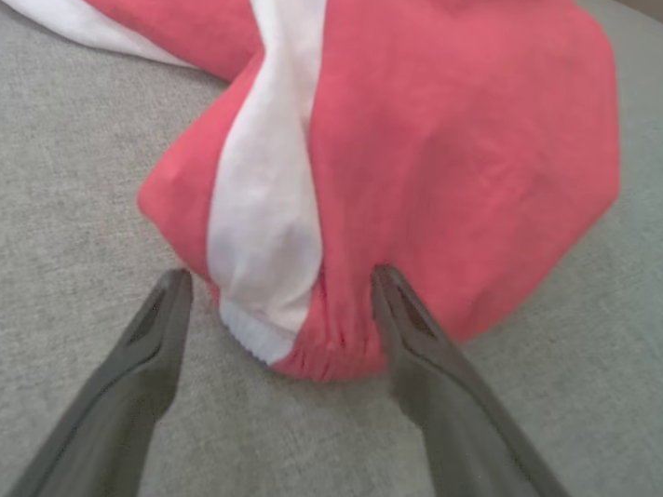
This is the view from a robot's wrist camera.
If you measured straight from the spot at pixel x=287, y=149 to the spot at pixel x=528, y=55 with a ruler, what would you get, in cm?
approx 6.9 cm
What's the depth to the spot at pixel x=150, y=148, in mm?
I'd say 147 mm.
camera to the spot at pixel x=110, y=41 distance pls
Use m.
It's roughly 0.170 m from the lens.
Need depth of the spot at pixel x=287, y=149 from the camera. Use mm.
Close to 94 mm.
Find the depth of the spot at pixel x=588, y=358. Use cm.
Its depth is about 15.5 cm.
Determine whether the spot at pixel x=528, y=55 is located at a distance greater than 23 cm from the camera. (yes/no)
No
